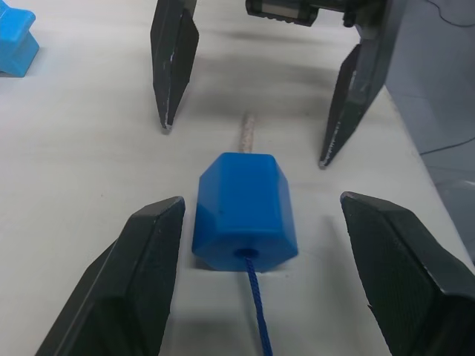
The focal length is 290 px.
<question>will need to grip the blue block at (245, 218), how wide is it
Use cm.</question>
<answer>3.0</answer>
